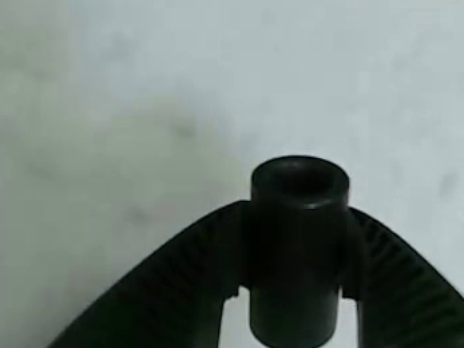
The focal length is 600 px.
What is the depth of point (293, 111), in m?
0.191
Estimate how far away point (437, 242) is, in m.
0.183
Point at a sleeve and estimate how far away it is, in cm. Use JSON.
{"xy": [297, 263], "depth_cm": 12.0}
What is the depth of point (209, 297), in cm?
10.4
